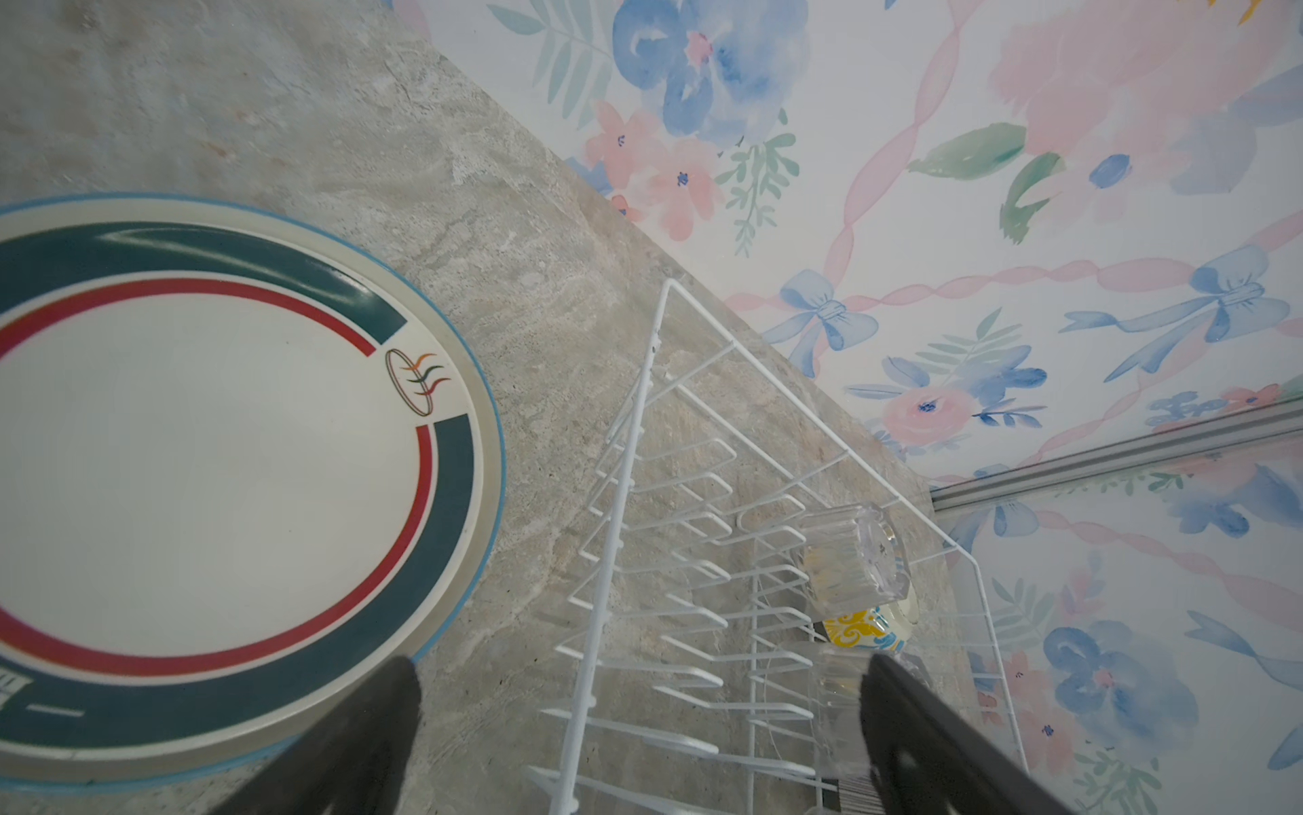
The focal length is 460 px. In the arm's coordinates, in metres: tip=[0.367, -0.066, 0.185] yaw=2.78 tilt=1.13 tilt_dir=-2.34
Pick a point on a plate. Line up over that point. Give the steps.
Plate: pixel (251, 437)
Where the gripper would land: (394, 692)
Offset right in the picture ≈ -0.083 m
Offset up in the picture ≈ 0.086 m
Picture right, in the arm's axes = (cos(yaw), sin(yaw)) = (cos(2.78), sin(2.78)) = (-0.935, 0.354)
Picture up, in the arm's axes = (-sin(yaw), cos(yaw)) = (-0.354, -0.935)
Move = offset right × picture right + offset up × picture up = -0.083 × (-0.935, 0.354) + 0.086 × (-0.354, -0.935) = (0.047, -0.110) m
Target = tip + move = (0.367, -0.066) + (0.047, -0.110) = (0.414, -0.176) m
Distance to move = √(0.047² + (-0.110)²) = 0.120 m
Lined up before moving (within 0.02 m)? 0.120 ≥ 0.02, so no
